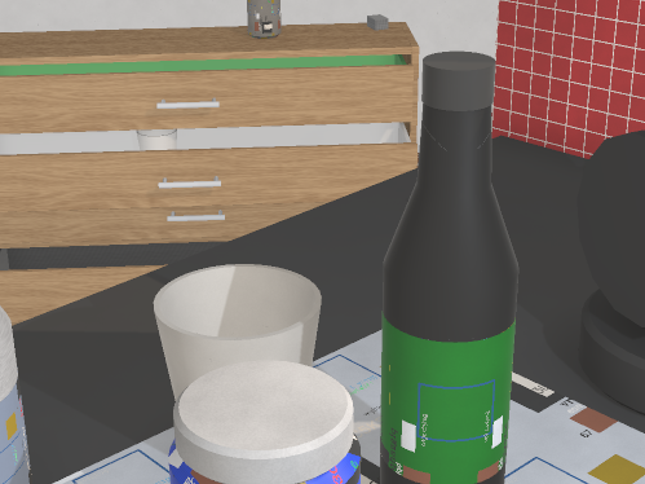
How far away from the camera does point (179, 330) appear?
22.29 inches

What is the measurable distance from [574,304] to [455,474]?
29.1cm

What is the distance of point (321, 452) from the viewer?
1.255 feet

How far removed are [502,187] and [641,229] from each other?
0.351 m

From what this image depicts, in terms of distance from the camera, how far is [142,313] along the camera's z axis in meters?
0.786

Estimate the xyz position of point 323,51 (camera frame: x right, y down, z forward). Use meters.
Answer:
(0.002, -0.377, 2.315)

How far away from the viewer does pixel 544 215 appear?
3.073 feet

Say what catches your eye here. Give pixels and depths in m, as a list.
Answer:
- jar (265, 463): 0.376 m
- bottle (447, 326): 0.502 m

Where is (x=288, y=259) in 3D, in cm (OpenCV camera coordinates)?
(-2.5, 1.3, 86.4)

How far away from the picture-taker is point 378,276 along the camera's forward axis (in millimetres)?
837

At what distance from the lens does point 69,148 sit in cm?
241.8

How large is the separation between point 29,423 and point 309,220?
0.333m

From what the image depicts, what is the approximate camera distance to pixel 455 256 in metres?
0.494

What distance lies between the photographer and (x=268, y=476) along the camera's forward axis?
37.8cm
